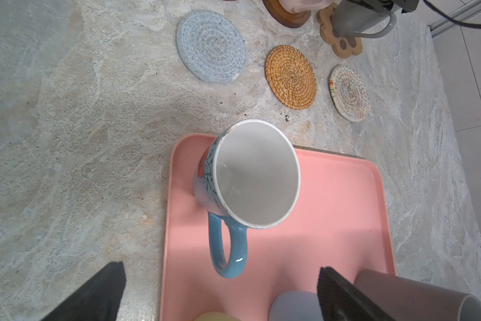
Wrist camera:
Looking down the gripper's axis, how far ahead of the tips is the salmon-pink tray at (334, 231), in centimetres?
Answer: 18.0 cm more.
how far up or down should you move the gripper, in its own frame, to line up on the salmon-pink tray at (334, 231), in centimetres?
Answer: Go 16.5 cm down.
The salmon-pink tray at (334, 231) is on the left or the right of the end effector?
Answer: I'm going with right.
